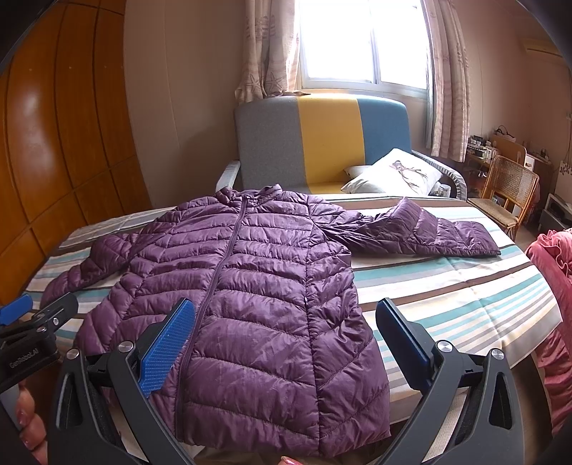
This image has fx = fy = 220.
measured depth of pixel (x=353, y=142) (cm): 117.3
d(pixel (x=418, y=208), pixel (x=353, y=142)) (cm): 91.3
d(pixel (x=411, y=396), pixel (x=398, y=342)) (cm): 18.1
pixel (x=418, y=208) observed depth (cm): 41.6
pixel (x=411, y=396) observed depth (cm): 17.1
